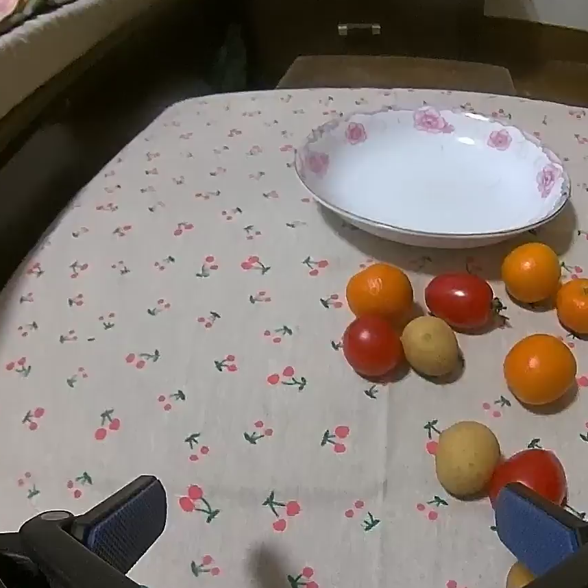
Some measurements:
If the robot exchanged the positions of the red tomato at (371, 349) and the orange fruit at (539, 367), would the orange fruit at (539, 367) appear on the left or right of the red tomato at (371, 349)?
left
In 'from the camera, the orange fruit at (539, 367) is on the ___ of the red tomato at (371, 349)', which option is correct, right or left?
right
